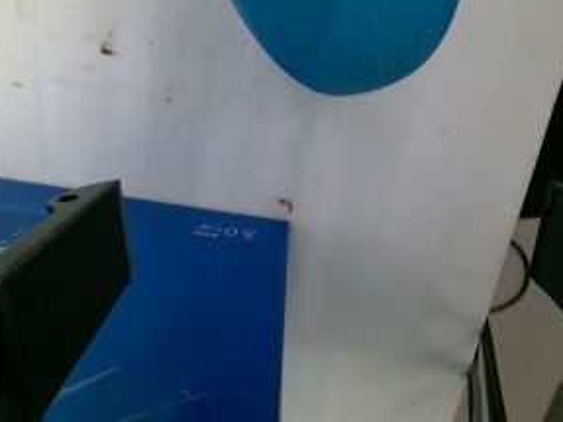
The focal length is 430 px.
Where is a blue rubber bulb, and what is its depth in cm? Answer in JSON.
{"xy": [346, 12], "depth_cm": 8.1}
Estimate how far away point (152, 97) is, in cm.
24.8
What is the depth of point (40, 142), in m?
0.256
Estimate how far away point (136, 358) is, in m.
0.146
